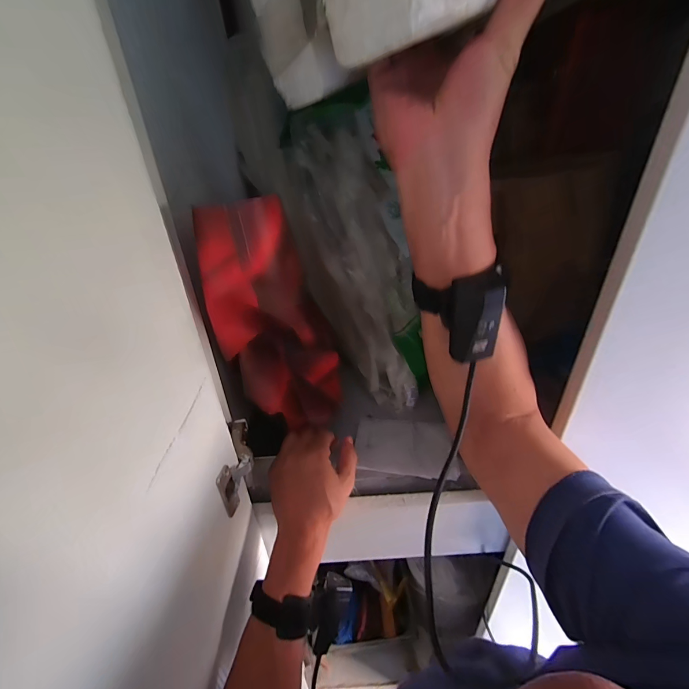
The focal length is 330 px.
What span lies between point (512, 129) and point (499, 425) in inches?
25.86

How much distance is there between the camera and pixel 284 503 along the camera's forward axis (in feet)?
1.286

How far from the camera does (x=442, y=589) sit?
88.5 cm

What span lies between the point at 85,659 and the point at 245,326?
0.880 ft

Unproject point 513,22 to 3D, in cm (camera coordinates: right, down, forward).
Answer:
(9.8, -18.6, 19.0)

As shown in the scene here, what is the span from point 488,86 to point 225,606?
0.500 meters

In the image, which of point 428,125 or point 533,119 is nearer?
point 428,125

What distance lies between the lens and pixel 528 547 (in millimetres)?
246

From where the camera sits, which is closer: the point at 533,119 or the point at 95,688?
the point at 95,688

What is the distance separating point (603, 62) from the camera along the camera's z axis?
53.5 cm

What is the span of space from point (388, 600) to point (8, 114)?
122.4 centimetres

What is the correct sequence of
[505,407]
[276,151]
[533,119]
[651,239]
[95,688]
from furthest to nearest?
[651,239] > [533,119] > [276,151] > [505,407] > [95,688]

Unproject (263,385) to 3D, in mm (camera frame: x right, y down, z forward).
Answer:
(-100, 51, 409)

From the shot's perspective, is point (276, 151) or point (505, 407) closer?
point (505, 407)

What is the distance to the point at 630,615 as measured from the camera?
18.9 centimetres

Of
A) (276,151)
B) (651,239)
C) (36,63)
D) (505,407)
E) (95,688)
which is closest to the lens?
(95,688)

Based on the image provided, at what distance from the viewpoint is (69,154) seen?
16.55 inches

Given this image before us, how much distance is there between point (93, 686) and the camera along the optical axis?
0.193 m

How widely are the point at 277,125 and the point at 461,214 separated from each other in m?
0.441

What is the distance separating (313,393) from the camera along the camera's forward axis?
469 mm

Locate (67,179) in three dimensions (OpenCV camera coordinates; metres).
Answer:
(-0.351, -0.209, 0.418)

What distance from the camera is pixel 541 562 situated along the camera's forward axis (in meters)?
0.234

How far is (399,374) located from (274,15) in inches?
17.95
